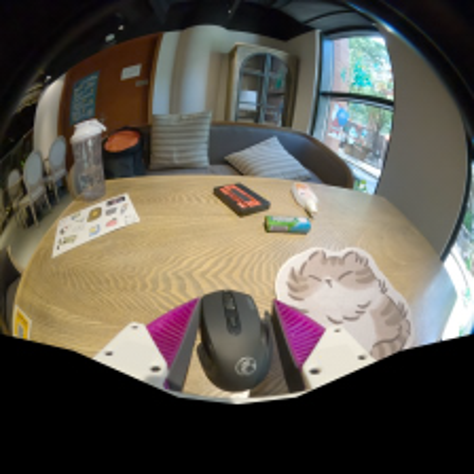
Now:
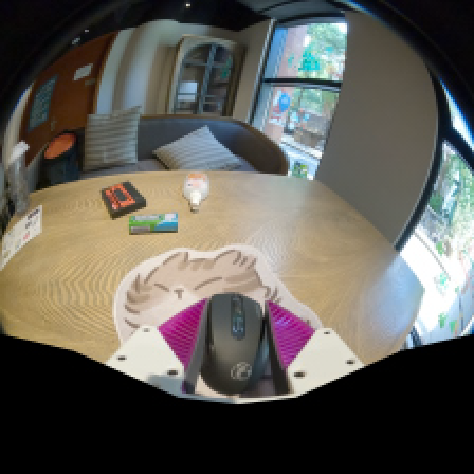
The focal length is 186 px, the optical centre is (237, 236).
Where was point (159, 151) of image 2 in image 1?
[232, 157]
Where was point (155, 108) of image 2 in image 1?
[215, 115]
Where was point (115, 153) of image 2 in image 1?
[186, 155]
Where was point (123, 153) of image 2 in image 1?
[195, 156]
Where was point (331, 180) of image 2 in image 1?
[390, 197]
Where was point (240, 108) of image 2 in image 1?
[299, 120]
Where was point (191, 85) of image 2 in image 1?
[250, 94]
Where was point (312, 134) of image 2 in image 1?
[370, 150]
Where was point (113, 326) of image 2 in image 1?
hidden
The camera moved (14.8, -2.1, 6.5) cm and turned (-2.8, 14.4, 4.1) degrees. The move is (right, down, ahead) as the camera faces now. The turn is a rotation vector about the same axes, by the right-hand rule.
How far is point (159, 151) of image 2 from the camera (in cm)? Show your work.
Same point in image 1: (232, 157)
Lens distortion: too large to triangulate
Depth ≈ 109.7 cm
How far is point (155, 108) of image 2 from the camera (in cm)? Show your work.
Same point in image 1: (215, 115)
Lens distortion: too large to triangulate
Depth ≈ 181.6 cm
